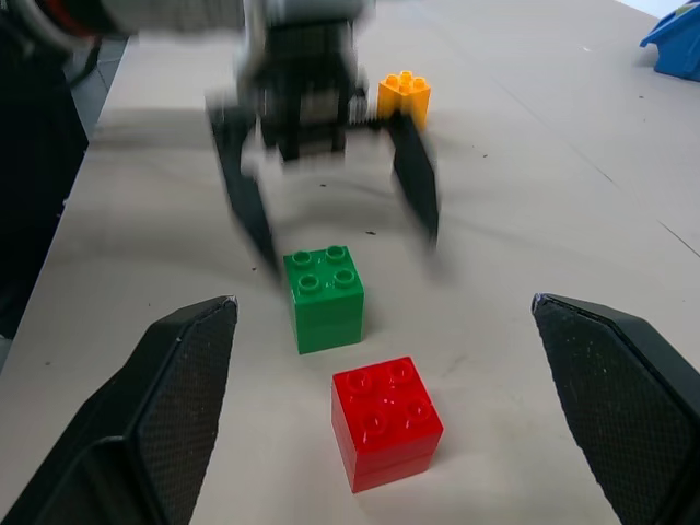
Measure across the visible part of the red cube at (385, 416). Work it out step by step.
Actual span: about 4.3 cm
Endpoints: (370, 365), (403, 478)
Span in pixels = sqrt((403 - 370)^2 + (478 - 365)^2) = 118 px
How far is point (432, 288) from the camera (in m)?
0.230
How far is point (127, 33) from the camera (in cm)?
24.3
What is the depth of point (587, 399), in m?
0.080
